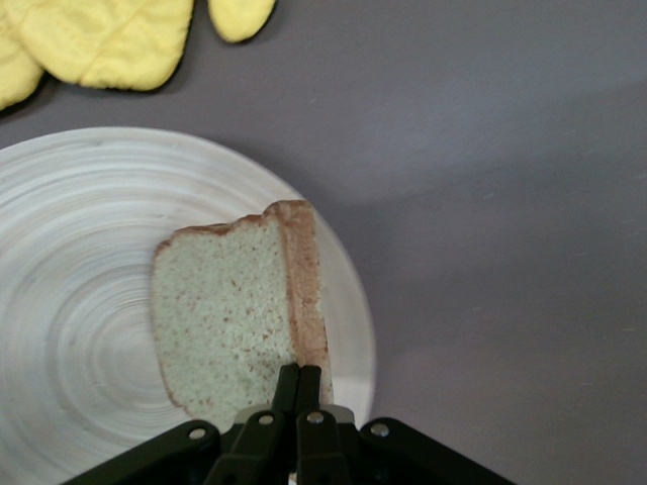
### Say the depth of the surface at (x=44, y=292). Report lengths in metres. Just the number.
0.239

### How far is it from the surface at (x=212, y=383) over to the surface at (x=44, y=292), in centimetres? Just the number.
13.9

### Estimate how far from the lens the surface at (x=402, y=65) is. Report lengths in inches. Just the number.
10.7

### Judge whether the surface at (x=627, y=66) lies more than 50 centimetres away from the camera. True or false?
False

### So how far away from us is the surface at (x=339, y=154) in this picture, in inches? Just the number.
10.7

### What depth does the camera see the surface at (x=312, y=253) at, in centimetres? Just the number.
16.0

